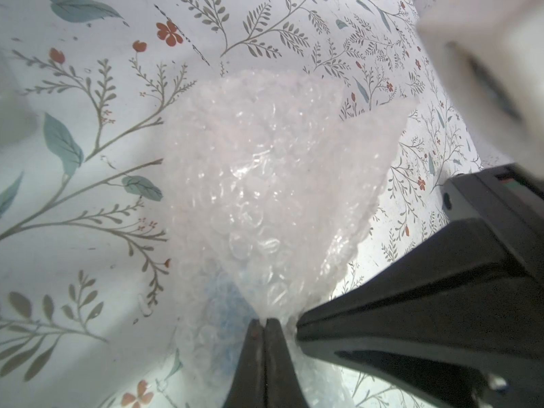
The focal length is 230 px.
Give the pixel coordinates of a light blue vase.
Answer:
(226, 308)

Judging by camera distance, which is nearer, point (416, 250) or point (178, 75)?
point (416, 250)

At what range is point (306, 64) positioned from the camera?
0.226 m

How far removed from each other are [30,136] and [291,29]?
0.222 metres

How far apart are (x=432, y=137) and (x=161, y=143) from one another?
37.2 cm

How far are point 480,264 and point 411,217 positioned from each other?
0.212 metres

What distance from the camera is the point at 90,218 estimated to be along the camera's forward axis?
107mm

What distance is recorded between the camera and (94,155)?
4.41 inches

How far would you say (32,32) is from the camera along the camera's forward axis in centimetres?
10.8

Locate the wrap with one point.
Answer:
(270,169)

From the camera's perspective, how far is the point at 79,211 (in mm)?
105

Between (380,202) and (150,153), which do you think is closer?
(150,153)

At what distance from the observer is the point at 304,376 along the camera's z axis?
118 millimetres

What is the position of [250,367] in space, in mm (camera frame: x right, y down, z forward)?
(-7, 46, 69)

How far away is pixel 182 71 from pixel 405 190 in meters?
0.252

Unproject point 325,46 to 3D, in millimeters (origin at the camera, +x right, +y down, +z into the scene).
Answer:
(58, -161, 247)

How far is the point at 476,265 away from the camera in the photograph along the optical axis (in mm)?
71

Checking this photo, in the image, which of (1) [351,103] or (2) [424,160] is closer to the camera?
(1) [351,103]

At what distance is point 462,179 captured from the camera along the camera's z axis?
98 millimetres
